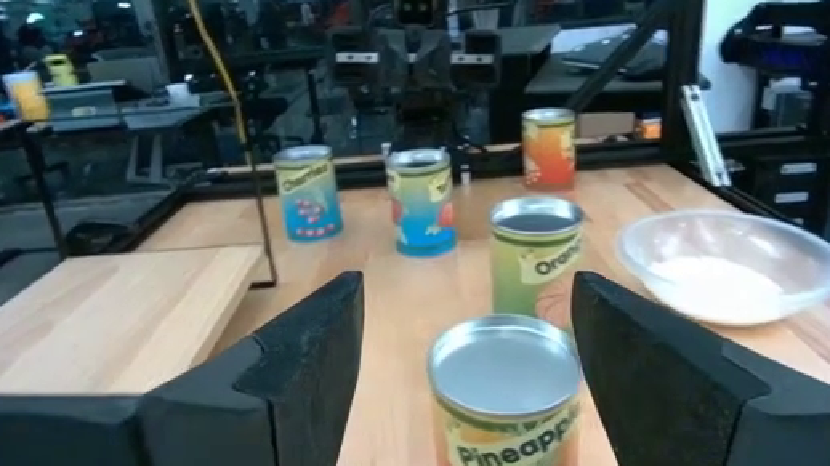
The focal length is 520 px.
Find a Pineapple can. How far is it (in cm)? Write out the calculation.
Location: (508, 386)
Opposite edges: (435, 398), (577, 398)
Size in pixels = 577 − 435 = 142 px
Actual size ≈ 5.7 cm
Depth = focal length × actual size ÷ size in pixels = 520 × 5.7 ÷ 142 = 20.9 cm
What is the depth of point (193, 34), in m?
3.191
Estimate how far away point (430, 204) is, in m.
0.521
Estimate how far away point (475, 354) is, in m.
0.228
